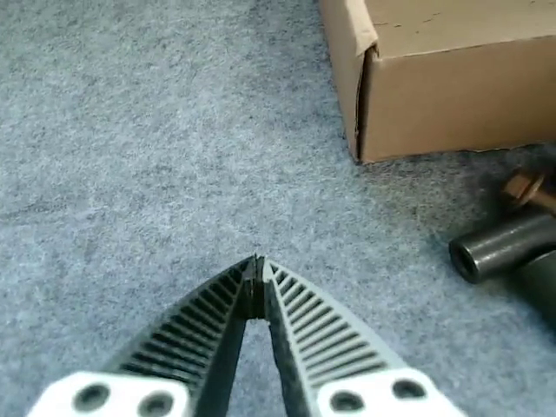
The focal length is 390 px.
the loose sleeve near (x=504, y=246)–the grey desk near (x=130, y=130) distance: 18cm.
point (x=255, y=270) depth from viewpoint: 13cm.
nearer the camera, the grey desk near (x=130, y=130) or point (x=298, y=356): Point (x=298, y=356).
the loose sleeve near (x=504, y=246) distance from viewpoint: 14cm.
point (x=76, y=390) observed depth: 7cm.
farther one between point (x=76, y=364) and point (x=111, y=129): Point (x=111, y=129).
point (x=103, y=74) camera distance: 23cm.
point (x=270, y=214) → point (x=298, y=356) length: 9cm.
